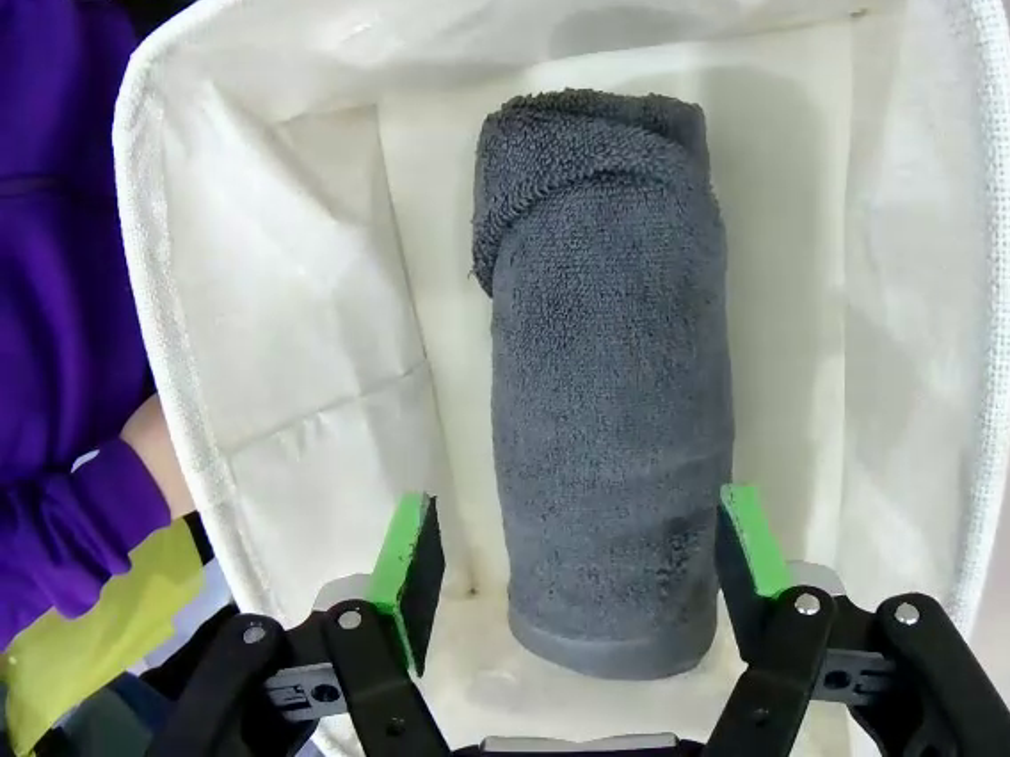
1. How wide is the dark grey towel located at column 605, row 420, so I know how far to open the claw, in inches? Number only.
2.9
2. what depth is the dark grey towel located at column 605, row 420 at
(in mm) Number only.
183
